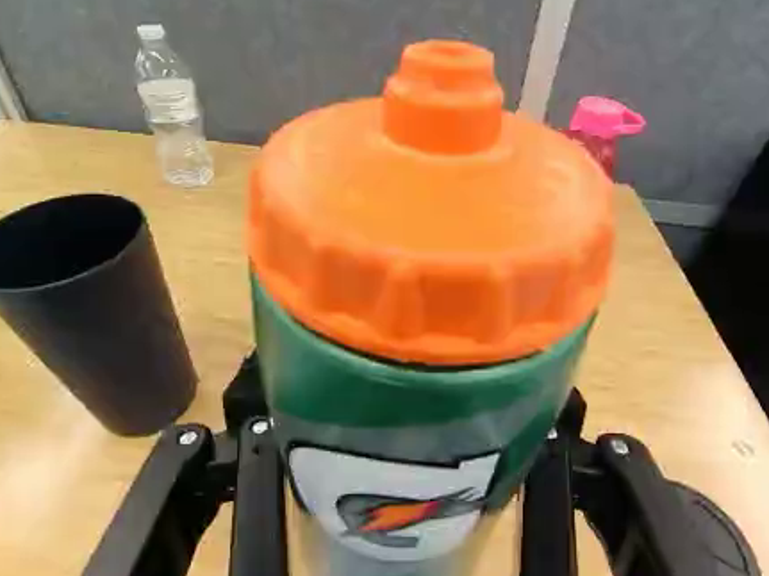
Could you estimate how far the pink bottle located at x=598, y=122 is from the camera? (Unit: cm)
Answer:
43.4 centimeters
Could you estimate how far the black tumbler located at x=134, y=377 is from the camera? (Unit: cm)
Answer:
28.5 centimeters
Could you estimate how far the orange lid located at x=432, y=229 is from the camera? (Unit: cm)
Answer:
5.9 centimeters
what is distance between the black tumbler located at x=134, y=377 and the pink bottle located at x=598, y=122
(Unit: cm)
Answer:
46.1 centimeters
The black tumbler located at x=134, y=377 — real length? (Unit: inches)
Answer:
6.9 inches
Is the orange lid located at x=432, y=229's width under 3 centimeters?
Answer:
nope
